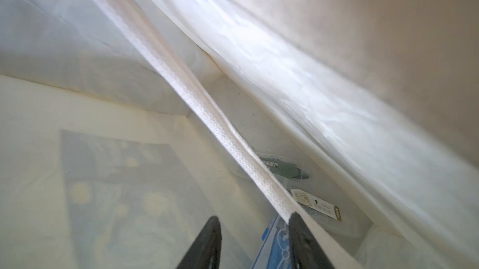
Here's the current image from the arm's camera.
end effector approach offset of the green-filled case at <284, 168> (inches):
6.6
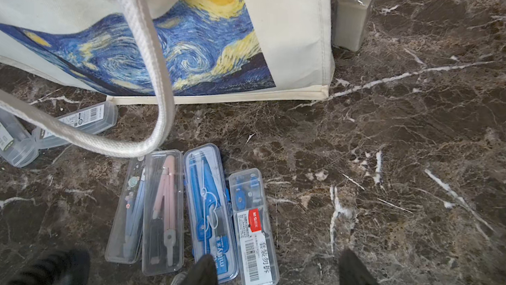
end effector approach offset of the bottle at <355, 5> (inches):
9.7
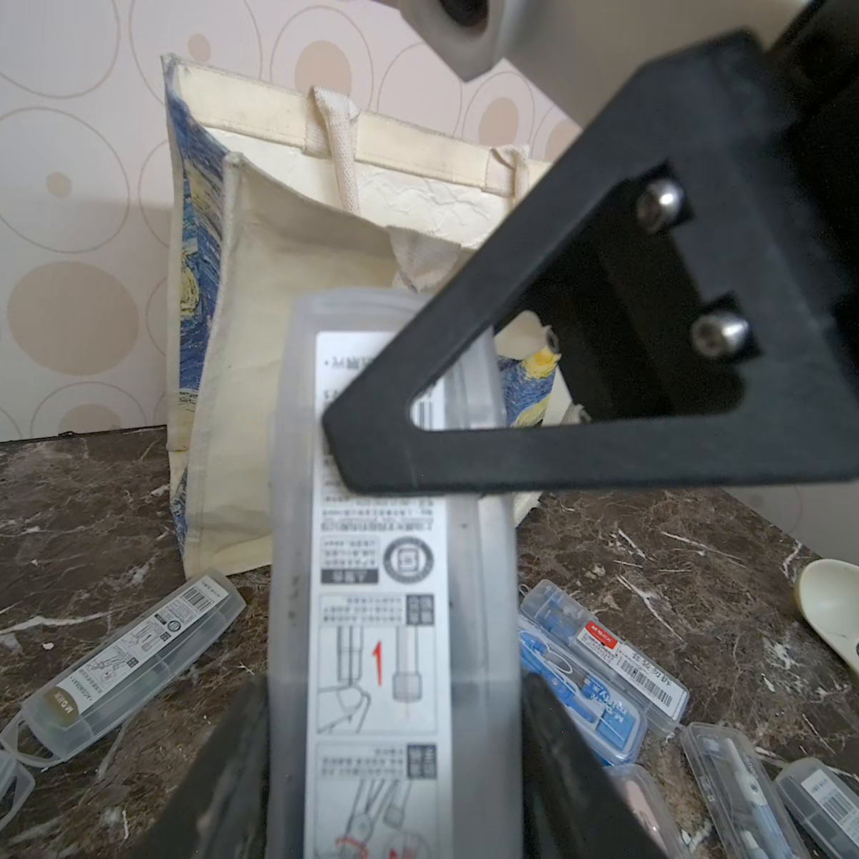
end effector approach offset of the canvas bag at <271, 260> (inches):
6.6
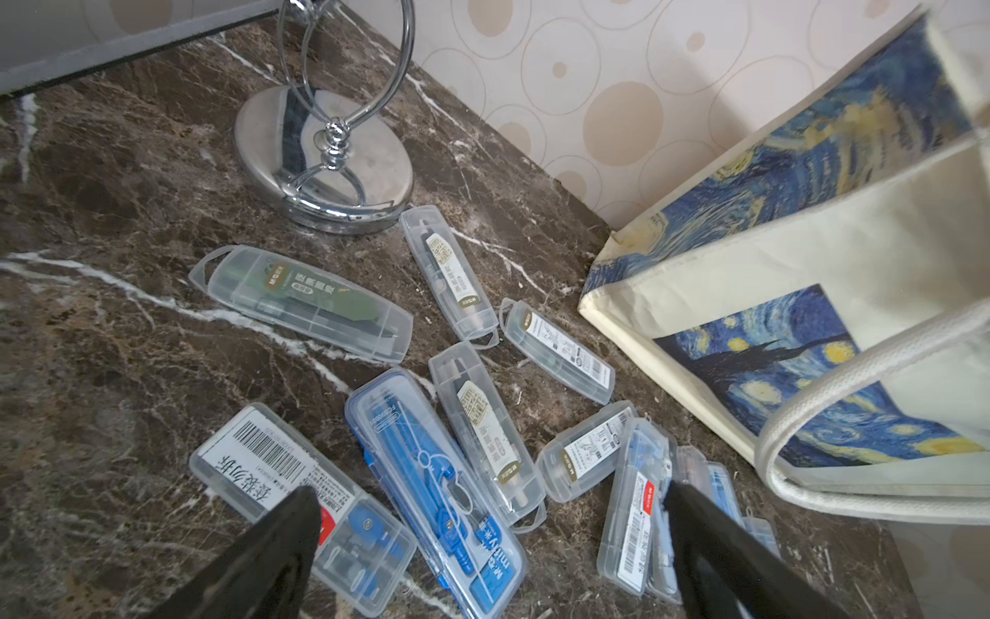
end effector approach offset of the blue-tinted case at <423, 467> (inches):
3.8
